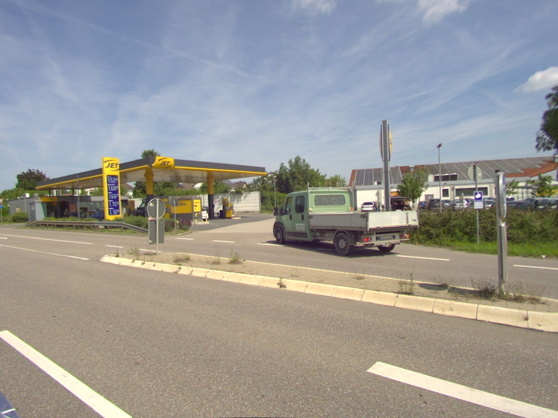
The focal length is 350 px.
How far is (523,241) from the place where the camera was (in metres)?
12.5

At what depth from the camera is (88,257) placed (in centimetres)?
1123

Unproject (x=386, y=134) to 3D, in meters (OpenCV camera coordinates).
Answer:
(5.78, -3.95, 19.25)

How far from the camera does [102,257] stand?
1118cm

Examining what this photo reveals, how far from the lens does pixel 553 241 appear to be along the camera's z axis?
40.2 feet

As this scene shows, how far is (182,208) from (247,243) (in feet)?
60.1

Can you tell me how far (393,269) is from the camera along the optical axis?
27.7ft

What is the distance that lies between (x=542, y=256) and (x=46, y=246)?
19440 mm

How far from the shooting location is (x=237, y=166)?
38.9 m

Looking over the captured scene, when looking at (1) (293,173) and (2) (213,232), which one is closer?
(2) (213,232)

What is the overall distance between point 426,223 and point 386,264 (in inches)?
87.9

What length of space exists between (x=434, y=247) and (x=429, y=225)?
303 cm

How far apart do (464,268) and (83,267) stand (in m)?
9.82

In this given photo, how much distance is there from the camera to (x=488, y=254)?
444 inches

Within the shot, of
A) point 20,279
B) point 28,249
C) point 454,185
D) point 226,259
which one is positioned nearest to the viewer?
point 20,279

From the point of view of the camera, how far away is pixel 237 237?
753 inches

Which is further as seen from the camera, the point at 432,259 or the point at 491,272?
the point at 432,259

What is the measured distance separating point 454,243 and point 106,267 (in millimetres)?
11756

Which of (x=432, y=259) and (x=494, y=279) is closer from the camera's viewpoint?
(x=494, y=279)

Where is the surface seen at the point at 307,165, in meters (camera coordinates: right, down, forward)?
(6.46, -9.68, 80.06)

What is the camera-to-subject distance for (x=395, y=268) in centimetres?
867

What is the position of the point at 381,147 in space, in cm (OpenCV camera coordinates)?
(561, -332, 1951)

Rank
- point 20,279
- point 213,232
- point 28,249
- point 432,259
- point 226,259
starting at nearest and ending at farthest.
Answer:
1. point 20,279
2. point 226,259
3. point 432,259
4. point 28,249
5. point 213,232
